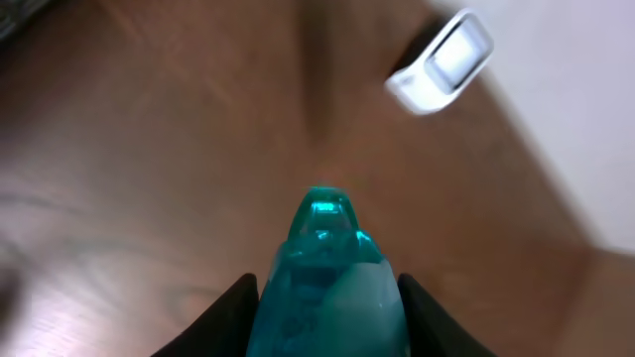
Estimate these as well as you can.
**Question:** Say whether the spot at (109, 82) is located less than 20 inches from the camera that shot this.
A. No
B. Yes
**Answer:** B. Yes

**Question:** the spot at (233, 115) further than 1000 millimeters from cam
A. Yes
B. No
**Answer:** B. No

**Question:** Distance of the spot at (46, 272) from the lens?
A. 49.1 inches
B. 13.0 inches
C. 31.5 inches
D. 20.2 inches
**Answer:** B. 13.0 inches

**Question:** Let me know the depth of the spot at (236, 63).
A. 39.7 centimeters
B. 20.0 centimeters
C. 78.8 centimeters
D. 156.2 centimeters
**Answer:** A. 39.7 centimeters

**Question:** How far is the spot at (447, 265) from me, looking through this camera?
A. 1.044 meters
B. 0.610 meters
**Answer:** B. 0.610 meters

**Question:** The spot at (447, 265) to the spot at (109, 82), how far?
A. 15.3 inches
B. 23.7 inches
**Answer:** B. 23.7 inches

